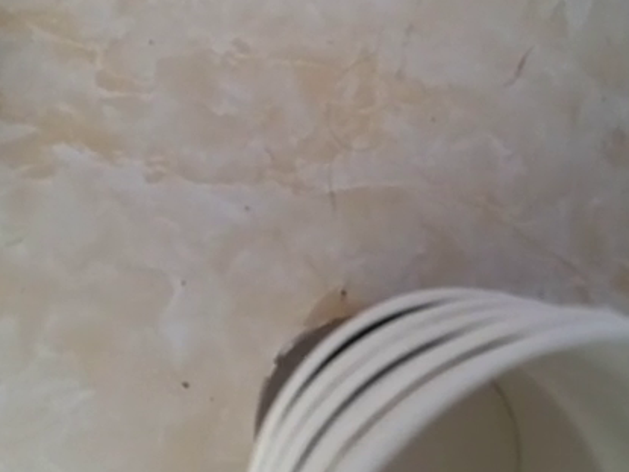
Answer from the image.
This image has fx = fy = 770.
[request] i need the depth for pixel (31, 158)
Round it. Answer in a sentence.
[reply] Its depth is about 0.25 m.
[request] What distance is pixel (134, 325) from the camera at? Round it. Tell me briefly.
[reply] About 0.26 m from the camera.
[request] How far from pixel (352, 310) is pixel (134, 325)? Round it. Tell me briefly.
[reply] 0.07 m
[request] Find the real distance, not the image one, between pixel (217, 460) and pixel (497, 295). Round it. Tell me briefly.
[reply] Close to 0.11 m.
[request] How far does pixel (65, 2) lie from the point of view of this shot? Round it. Tell me briefly.
[reply] 0.26 m from the camera.
